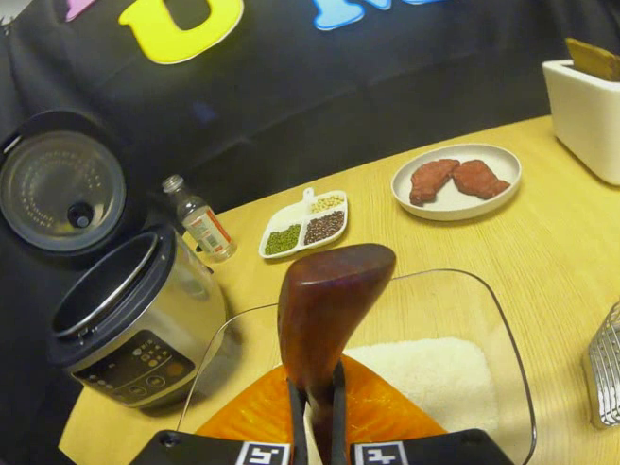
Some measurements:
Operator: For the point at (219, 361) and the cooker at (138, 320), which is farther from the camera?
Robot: The point at (219, 361)
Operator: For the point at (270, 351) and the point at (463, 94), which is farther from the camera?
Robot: The point at (463, 94)
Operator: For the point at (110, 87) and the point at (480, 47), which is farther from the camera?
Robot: The point at (110, 87)
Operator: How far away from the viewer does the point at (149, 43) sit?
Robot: Approx. 549 mm
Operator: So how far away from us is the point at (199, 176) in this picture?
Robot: Approx. 794 mm
